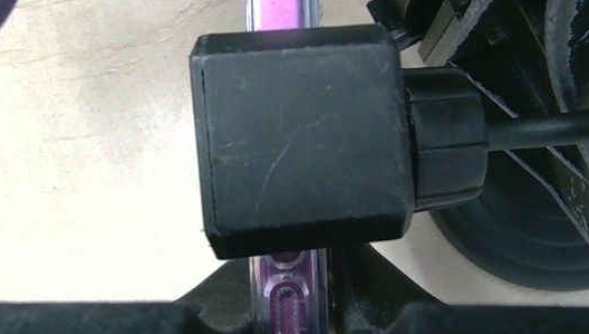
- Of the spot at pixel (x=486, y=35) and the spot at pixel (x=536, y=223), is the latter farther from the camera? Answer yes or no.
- yes
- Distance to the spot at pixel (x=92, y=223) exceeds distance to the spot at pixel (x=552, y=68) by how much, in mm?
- My estimate is 173 millimetres.
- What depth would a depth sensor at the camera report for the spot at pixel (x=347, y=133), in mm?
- Looks like 60 millimetres.
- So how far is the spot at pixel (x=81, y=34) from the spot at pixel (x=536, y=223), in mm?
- The distance is about 245 millimetres.
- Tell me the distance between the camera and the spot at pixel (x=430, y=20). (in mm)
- Roughly 133 millimetres from the viewpoint.
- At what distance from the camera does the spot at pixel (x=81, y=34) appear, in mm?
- 267 millimetres, roughly.
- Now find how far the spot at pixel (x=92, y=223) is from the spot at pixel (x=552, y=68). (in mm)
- About 237 millimetres apart.
